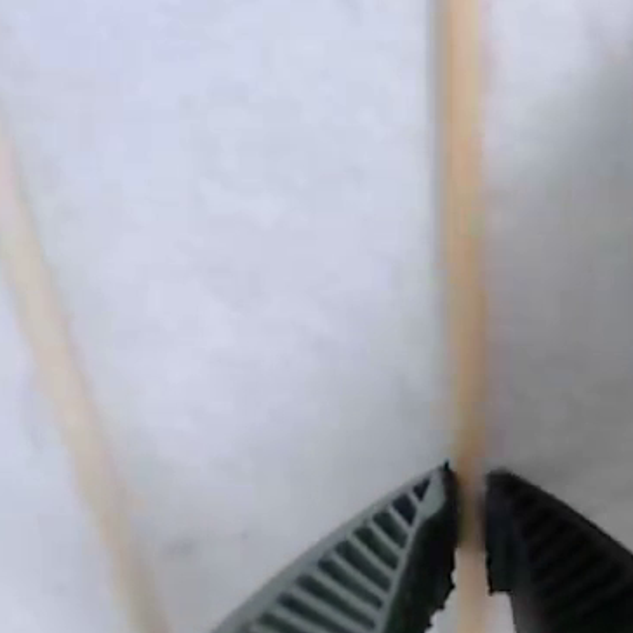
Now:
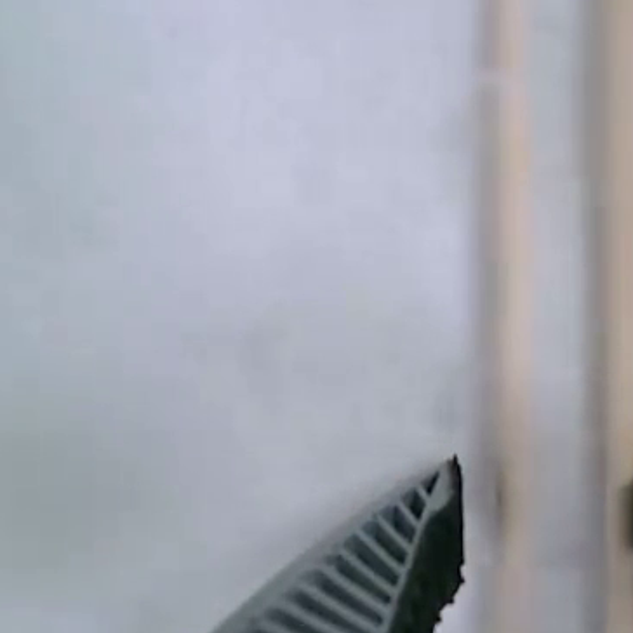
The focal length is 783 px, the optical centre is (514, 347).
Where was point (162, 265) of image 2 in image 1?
out of view
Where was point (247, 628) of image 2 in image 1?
on the gripper
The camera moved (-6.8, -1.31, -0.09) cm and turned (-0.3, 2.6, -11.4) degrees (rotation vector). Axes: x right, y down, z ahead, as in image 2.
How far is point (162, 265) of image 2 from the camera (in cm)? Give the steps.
Match in image 1: out of view, so can't triangulate
Estimated depth: about 12.2 cm
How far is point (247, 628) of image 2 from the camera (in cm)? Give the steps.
Match in image 1: it moves with the camera, so can't triangulate
Estimated depth: about 10.3 cm
